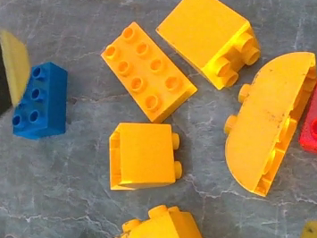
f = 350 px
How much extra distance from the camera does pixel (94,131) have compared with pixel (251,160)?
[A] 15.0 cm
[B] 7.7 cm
B
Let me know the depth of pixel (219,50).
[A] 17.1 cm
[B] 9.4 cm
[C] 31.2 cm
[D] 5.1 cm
A
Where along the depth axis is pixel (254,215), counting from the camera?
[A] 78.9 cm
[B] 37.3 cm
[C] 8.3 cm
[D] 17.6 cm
D
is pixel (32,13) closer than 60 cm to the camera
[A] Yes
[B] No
A
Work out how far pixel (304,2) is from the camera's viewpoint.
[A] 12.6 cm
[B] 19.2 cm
B
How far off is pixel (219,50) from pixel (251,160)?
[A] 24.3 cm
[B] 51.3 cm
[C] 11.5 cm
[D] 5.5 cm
D
